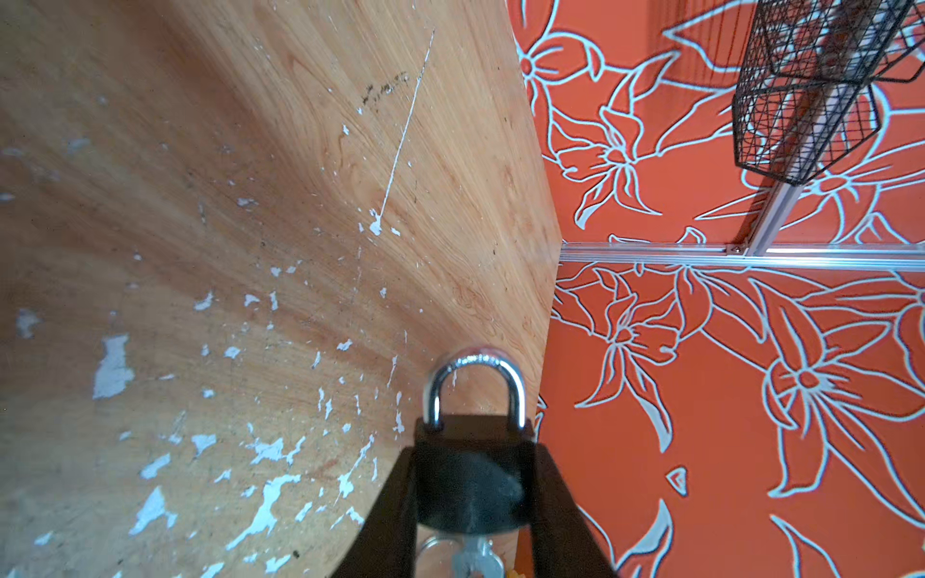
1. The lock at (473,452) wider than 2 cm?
Yes.
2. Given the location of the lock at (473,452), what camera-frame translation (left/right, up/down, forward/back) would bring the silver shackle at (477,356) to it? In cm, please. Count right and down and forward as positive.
[-0.1, +2.2, -0.1]
